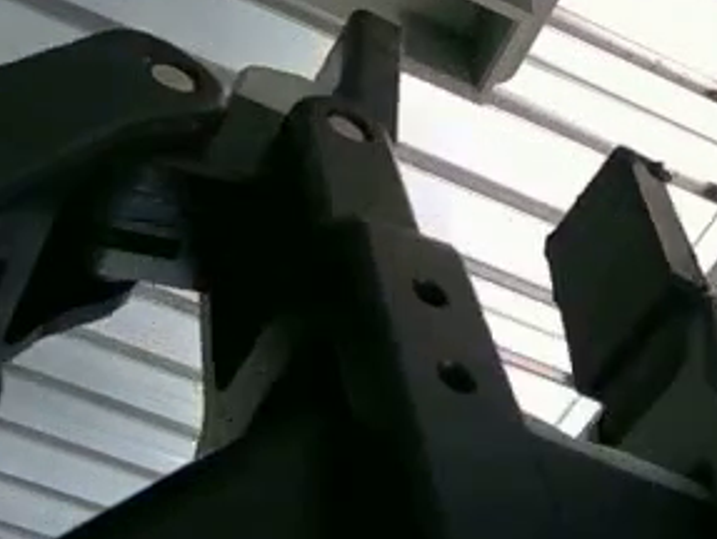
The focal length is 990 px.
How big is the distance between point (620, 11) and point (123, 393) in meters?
0.302

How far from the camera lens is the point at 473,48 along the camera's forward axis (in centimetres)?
35.5

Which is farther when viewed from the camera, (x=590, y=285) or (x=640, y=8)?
(x=640, y=8)

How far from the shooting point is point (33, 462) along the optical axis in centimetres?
54.1

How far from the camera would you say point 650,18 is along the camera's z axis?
357 mm

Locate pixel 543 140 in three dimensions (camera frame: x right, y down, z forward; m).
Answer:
(0.075, -0.052, 0.394)

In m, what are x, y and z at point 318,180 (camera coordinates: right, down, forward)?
(-0.004, -0.009, 0.100)

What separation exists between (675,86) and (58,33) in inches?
9.52

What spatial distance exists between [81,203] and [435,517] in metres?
0.051

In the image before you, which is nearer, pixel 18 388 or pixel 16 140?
pixel 16 140

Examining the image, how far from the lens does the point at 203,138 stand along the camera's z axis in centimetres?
10.7

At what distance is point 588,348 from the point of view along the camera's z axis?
138 millimetres

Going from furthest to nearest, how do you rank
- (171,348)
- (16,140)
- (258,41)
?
(171,348) > (258,41) > (16,140)

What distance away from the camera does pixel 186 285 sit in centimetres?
10.9

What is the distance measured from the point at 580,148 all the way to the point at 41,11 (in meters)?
0.219

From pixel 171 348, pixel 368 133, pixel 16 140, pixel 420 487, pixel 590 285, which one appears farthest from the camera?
pixel 171 348

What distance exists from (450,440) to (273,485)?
1.3 centimetres

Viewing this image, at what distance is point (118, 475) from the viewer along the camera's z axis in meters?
0.542

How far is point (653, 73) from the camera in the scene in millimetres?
371

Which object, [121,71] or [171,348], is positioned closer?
[121,71]

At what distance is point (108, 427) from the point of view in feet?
1.706

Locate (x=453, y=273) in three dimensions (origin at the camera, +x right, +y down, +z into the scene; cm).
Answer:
(0.9, 0.0, 9.2)

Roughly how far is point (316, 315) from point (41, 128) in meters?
0.031
